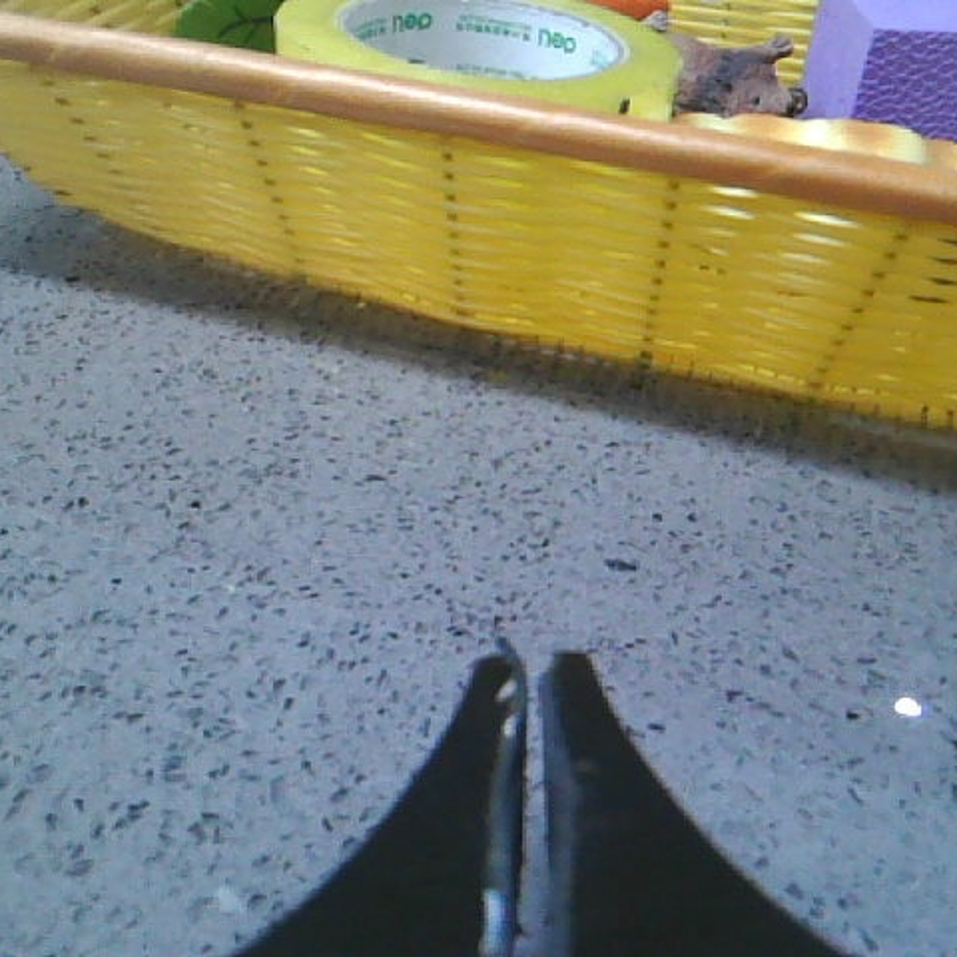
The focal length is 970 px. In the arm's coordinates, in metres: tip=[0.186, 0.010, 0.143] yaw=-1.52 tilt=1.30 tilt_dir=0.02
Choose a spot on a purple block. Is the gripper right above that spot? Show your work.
Purple block: pixel (932, 68)
Where the gripper would land: (516, 880)
Offset right in the image ≈ 0.126 m
Offset up in the image ≈ 0.238 m
Image right, in the arm's axes = (cos(yaw), sin(yaw)) = (cos(-1.52), sin(-1.52)) = (0.051, -0.999)
Image up, in the arm's axes = (-sin(yaw), cos(yaw)) = (0.999, 0.051)
Move = offset right · image right + offset up · image up = 0.126 · (0.051, -0.999) + 0.238 · (0.999, 0.051) = (0.244, -0.114) m
Goal = tip + move = (0.186, 0.010) + (0.244, -0.114) = (0.430, -0.104) m
Distance to move = √(0.244² + (-0.114)²) = 0.269 m
Lined up (within 0.02 m)? 0.269 ≥ 0.02, so no
